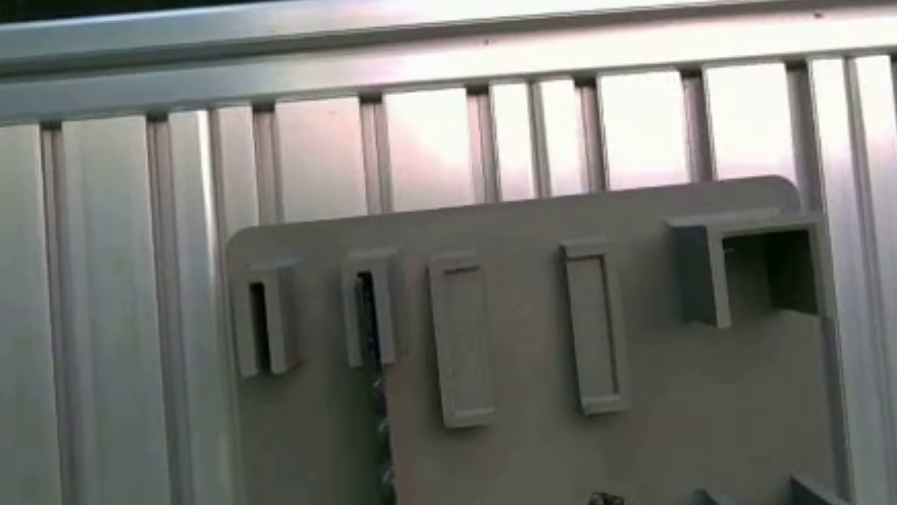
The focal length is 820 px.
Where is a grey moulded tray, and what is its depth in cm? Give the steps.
Position in the image: (629, 341)
Edge pixels: (244, 468), (841, 408)
Size in the image = √((841 - 244)² + (468 - 408)²) = 600 px
Physical size ≈ 21.6 cm
Distance from the camera = focal length × physical size / size in the image = 820 × 21.6 / 600 = 29.5 cm
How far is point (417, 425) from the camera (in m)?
0.288
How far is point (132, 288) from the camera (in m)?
0.294
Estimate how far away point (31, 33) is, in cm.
29.8
